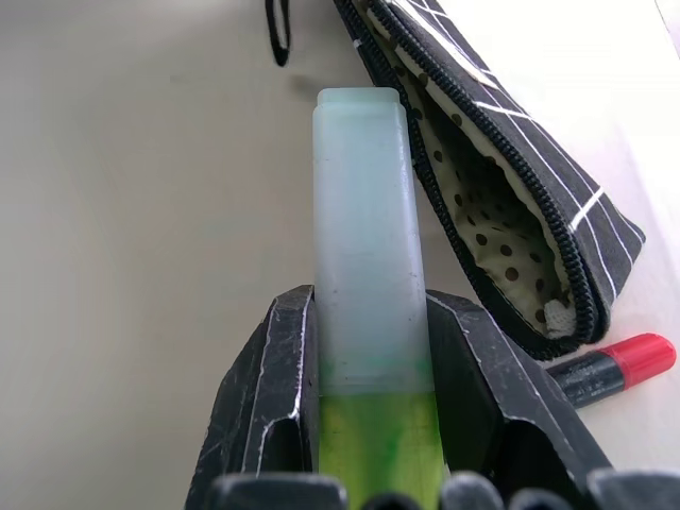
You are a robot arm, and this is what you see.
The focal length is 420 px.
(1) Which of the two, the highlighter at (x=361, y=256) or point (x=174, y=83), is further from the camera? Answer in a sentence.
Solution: Point (x=174, y=83) sits farther back.
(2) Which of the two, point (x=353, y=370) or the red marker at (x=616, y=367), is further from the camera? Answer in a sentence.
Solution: The red marker at (x=616, y=367) sits farther back.
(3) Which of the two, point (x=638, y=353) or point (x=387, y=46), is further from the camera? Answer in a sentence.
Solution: Point (x=638, y=353) sits farther back.
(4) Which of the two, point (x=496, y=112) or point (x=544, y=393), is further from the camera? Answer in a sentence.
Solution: Point (x=496, y=112) sits farther back.
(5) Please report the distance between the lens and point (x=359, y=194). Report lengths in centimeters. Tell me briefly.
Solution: Looks like 9.5 centimetres.
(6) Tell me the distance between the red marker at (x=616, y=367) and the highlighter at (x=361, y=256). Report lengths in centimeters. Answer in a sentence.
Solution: My estimate is 14.4 centimetres.
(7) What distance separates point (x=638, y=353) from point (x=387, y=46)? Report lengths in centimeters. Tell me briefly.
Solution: Roughly 16.2 centimetres.
